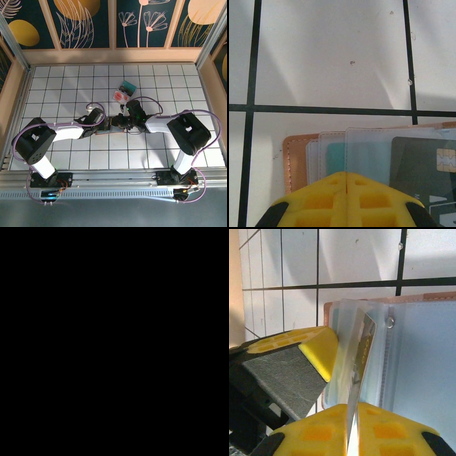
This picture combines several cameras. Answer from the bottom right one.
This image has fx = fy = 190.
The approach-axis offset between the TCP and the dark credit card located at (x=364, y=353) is 4 cm.
